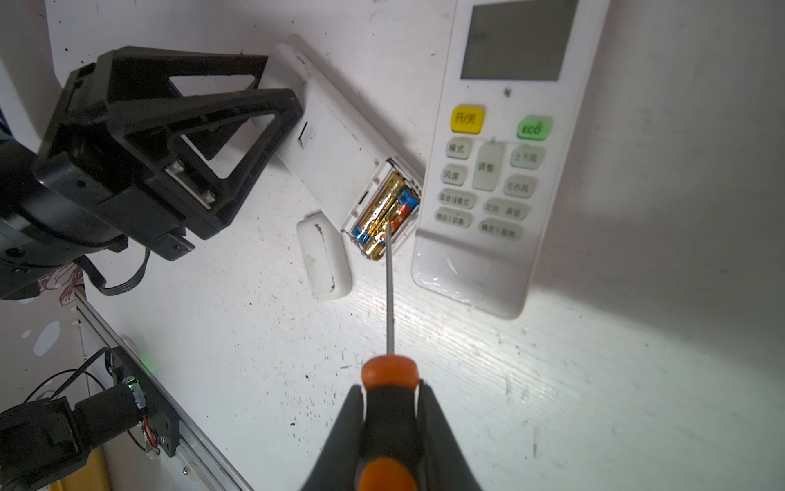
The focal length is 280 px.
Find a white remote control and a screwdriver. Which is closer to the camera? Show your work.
White remote control: pixel (521, 46), depth ~ 10.1 cm
Screwdriver: pixel (391, 444), depth ~ 6.8 cm
Depths: 6.8 < 10.1
Closer to the camera: screwdriver
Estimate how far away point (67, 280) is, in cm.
54.4
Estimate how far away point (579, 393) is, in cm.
12.2
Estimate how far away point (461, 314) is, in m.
0.146
